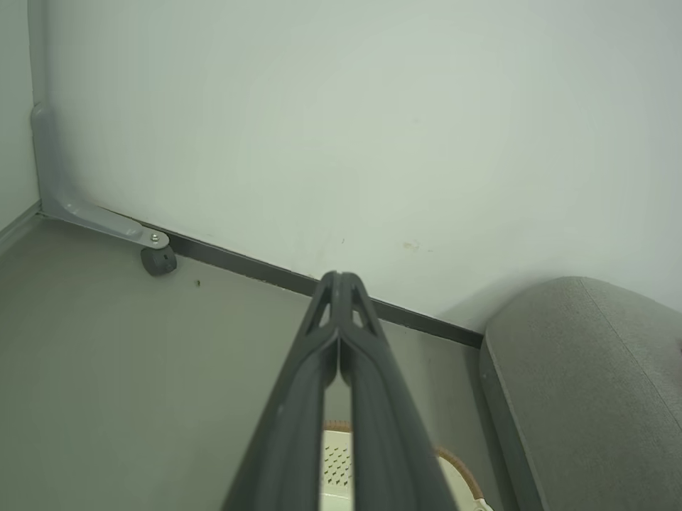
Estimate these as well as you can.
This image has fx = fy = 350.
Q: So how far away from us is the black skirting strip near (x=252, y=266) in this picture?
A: 73.2cm
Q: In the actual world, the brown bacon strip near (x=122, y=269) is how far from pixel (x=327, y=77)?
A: not in the image
